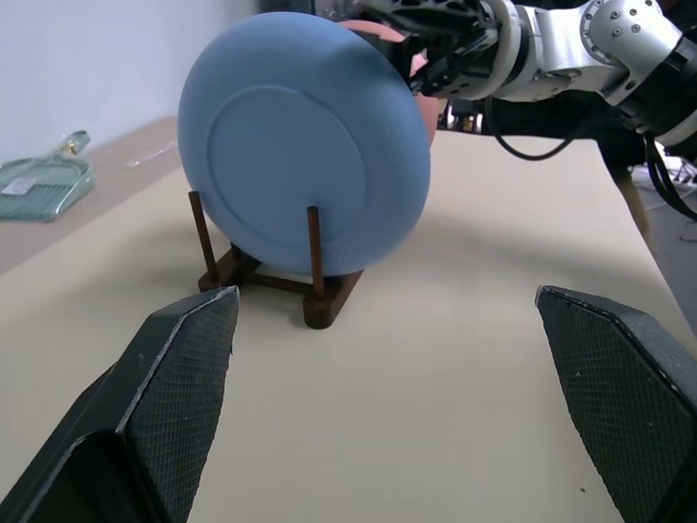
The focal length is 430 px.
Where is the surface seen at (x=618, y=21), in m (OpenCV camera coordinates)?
(0.184, -0.167, 0.291)

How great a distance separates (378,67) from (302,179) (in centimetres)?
7.7

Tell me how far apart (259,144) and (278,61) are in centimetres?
4.9

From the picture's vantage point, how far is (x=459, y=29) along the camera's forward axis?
0.835ft

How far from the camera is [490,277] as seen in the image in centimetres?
37.3

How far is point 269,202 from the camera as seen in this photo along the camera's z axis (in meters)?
0.279

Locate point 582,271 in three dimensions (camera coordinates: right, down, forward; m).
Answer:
(0.205, 0.007, 0.377)

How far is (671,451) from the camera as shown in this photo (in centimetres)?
6.1

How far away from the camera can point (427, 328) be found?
31.8 cm

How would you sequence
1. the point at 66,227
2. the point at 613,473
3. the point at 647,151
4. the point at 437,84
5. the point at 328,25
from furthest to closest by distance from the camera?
the point at 66,227, the point at 647,151, the point at 437,84, the point at 328,25, the point at 613,473

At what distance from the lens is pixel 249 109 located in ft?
0.814

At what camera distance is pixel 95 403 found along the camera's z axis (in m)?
0.059

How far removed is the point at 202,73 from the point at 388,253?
0.161 m

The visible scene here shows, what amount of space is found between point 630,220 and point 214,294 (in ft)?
1.634

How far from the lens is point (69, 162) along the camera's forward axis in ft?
1.834

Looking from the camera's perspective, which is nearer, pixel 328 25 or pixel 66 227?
pixel 328 25

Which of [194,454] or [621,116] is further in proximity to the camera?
[621,116]

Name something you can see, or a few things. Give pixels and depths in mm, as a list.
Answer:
- wooden dish rack (317, 286): 301 mm
- blue plate (306, 143): 246 mm
